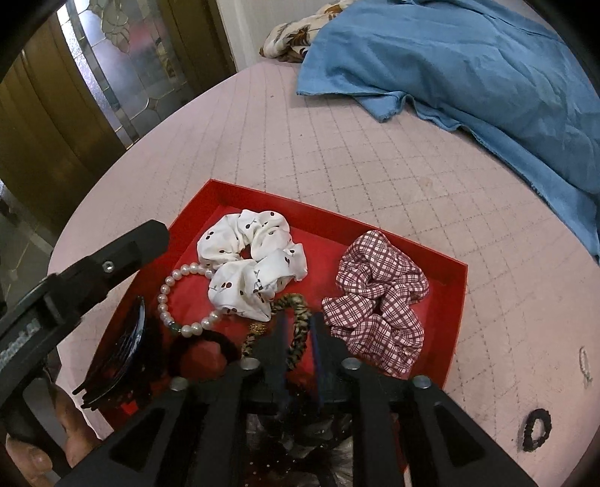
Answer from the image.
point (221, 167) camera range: 264 mm
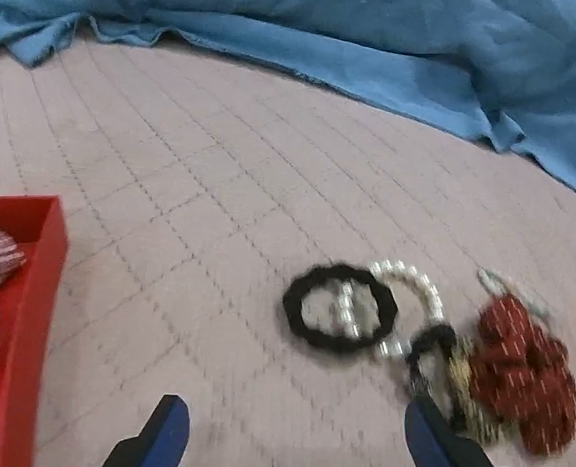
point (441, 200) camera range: 297 mm
